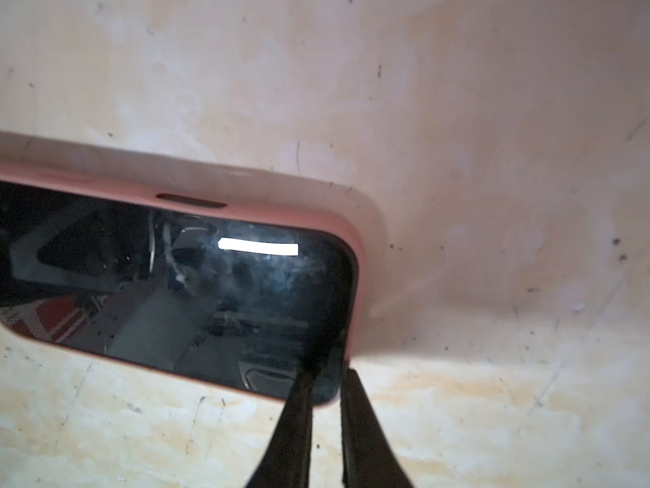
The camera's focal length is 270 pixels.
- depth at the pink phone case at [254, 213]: 8.0cm.
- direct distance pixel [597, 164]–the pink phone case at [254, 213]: 8.9cm.
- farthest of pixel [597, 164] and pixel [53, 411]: Pixel [53, 411].
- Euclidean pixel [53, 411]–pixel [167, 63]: 20.0cm.
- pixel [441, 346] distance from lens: 9.6cm.
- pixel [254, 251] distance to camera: 8.3cm.
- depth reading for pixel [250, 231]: 8.0cm.
